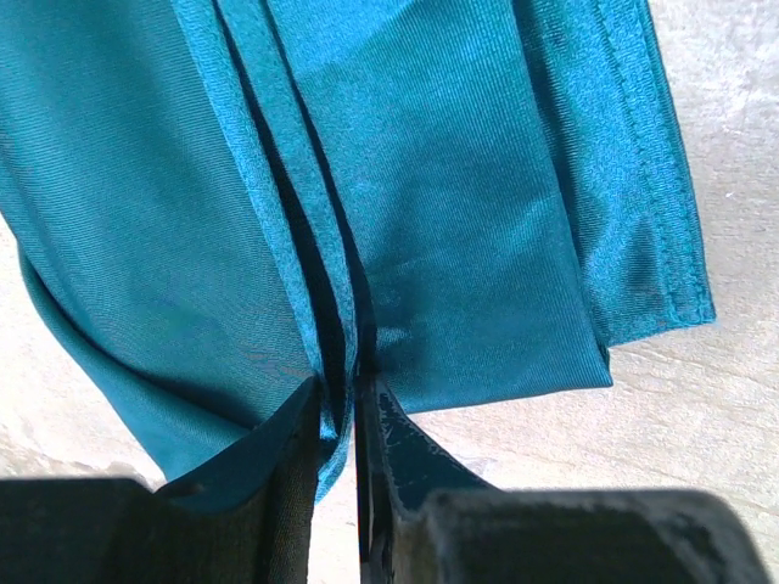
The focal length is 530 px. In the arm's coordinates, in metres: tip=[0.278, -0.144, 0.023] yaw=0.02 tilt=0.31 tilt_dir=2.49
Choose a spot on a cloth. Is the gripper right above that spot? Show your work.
Cloth: at (324, 189)
Where the gripper would land: (345, 385)
Offset right in the image ≈ -0.006 m
Offset up in the image ≈ 0.056 m
Image right, in the arm's axes = (cos(yaw), sin(yaw)) = (cos(0.02), sin(0.02)) = (1.000, 0.020)
Image up, in the arm's axes = (-sin(yaw), cos(yaw)) = (-0.020, 1.000)
Move = offset right × image right + offset up × image up = -0.006 × (1.000, 0.020) + 0.056 × (-0.020, 1.000) = (-0.007, 0.056) m
New position = tip + move = (0.278, -0.144) + (-0.007, 0.056) = (0.271, -0.088) m
Distance to move = √((-0.007)² + 0.056²) = 0.056 m
Lined up (within 0.02 m)? 0.056 ≥ 0.02, so no
